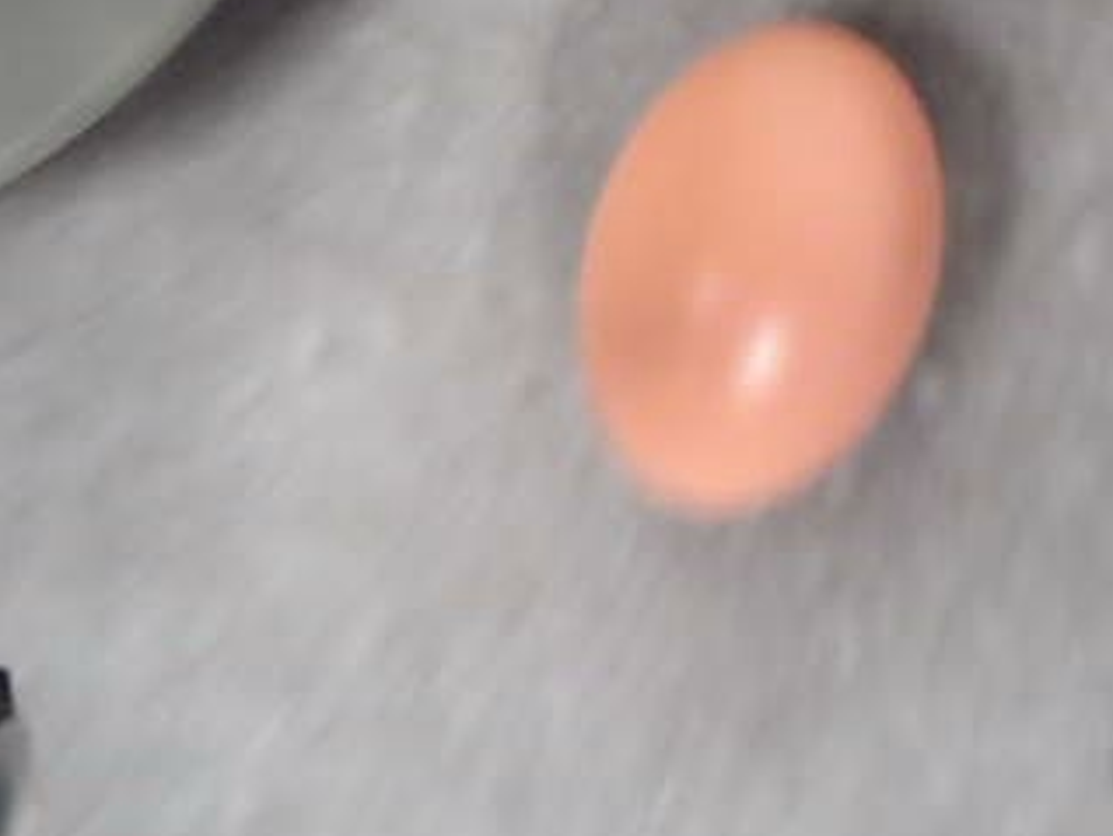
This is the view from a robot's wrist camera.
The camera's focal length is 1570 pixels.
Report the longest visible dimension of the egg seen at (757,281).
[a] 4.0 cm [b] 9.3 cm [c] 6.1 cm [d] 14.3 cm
c
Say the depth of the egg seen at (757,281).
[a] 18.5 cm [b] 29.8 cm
a
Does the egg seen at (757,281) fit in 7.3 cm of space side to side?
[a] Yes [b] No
a
